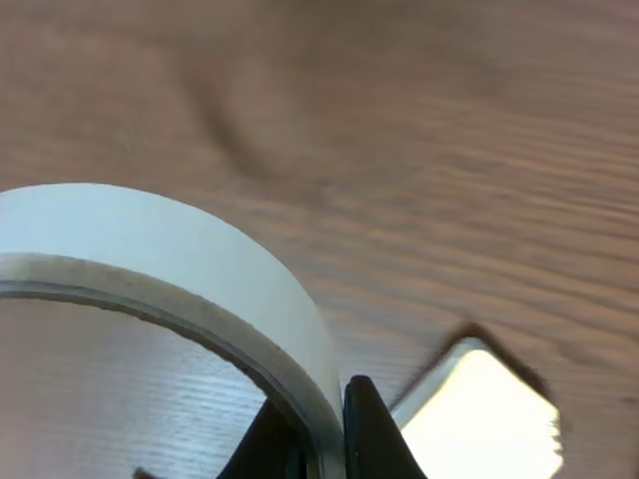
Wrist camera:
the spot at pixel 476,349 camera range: 255 mm
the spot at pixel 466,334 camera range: 271 mm
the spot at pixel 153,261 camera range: 64 mm
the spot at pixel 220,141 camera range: 258 mm
